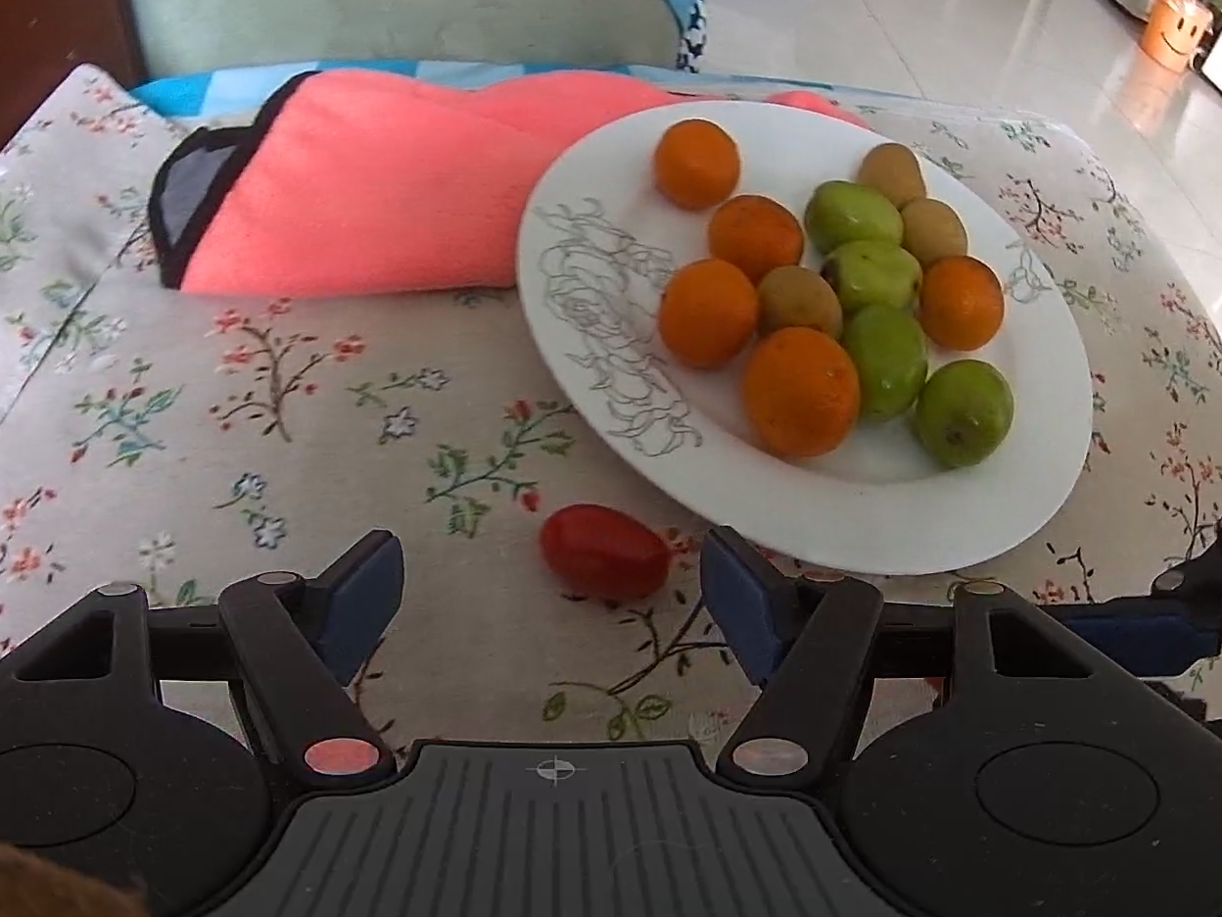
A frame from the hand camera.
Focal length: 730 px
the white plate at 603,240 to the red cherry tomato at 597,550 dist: 0.11 m.
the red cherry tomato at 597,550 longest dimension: 0.03 m.
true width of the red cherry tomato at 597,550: 0.02 m.
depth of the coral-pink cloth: 0.24 m.
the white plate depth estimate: 0.23 m.
